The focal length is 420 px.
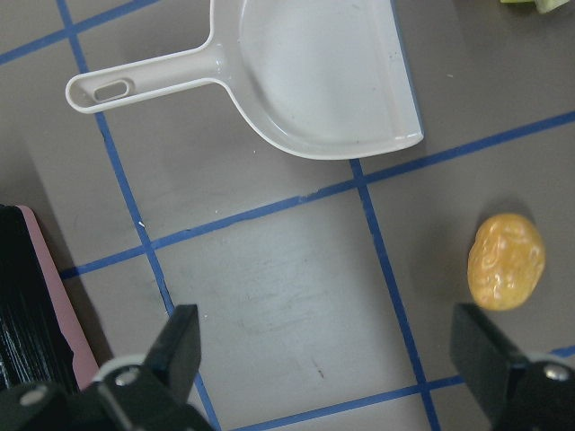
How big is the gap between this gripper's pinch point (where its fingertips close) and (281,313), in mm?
305

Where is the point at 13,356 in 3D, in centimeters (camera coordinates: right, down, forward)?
(-25.3, 12.9, 37.5)

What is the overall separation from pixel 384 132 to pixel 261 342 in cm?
25.8

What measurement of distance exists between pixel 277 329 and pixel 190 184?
18.3 centimetres

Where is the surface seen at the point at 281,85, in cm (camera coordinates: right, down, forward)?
(-1.3, -12.7, 41.5)

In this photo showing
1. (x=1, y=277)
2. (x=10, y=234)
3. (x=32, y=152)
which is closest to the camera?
(x=1, y=277)

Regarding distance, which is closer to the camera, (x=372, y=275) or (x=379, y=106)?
(x=379, y=106)

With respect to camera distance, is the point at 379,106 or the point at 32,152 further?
the point at 32,152

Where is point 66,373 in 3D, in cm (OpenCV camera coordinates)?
(-22.2, 15.6, 40.7)

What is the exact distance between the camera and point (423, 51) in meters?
0.402

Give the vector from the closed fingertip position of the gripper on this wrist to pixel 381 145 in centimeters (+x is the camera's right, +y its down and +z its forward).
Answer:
(7.2, -10.4, 24.5)

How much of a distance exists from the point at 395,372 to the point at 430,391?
0.142 ft

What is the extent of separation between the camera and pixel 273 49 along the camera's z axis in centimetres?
41.1

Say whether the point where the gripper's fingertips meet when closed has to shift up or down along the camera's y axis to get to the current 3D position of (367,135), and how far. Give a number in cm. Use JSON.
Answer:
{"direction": "up", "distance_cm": 11.6}

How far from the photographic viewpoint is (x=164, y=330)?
123mm

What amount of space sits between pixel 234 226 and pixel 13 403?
359mm

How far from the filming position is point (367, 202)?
1.407 feet

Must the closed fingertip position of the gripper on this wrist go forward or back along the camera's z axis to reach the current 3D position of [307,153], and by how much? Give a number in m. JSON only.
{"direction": "forward", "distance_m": 0.229}

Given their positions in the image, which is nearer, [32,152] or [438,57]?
[438,57]

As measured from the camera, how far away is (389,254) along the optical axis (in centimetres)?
43.5

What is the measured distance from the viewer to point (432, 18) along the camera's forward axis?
39.7 cm

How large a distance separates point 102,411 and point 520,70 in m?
0.437

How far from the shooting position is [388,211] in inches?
16.86

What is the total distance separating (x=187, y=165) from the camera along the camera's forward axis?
0.438 meters

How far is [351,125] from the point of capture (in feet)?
1.360

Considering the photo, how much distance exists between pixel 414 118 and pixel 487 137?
74 millimetres

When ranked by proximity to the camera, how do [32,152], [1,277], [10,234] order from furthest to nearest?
[32,152]
[10,234]
[1,277]
